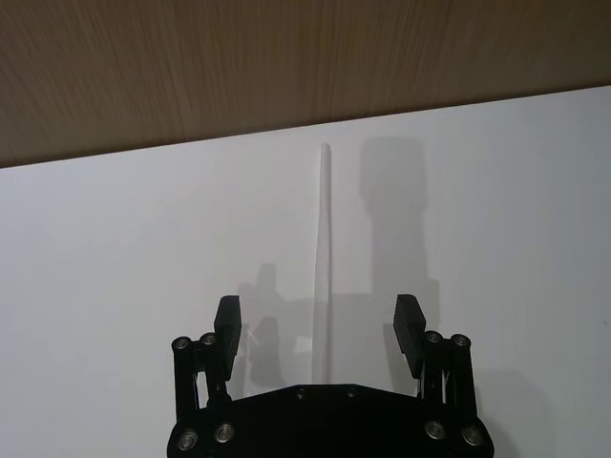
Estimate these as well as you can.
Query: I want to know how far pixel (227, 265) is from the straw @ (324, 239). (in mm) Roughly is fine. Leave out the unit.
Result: 64
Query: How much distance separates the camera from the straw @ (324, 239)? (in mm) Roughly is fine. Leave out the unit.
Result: 248
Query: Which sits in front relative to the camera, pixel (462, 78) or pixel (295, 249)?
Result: pixel (295, 249)
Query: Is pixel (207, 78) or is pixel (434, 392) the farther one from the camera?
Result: pixel (207, 78)
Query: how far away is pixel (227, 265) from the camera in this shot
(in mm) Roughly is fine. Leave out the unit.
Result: 234
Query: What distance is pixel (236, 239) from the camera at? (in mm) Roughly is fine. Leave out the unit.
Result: 247
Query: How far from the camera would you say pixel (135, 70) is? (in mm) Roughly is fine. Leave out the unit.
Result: 256
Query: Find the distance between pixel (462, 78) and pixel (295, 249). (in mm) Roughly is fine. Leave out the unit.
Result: 238
